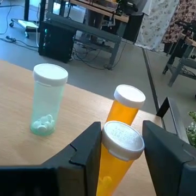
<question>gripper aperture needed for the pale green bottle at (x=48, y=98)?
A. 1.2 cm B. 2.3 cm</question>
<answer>B</answer>
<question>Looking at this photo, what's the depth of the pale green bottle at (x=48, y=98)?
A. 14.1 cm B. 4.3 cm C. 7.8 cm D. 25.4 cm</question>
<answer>A</answer>
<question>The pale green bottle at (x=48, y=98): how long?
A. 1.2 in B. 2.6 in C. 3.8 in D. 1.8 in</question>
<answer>B</answer>
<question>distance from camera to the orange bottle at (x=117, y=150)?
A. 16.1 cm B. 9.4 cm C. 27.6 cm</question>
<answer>B</answer>
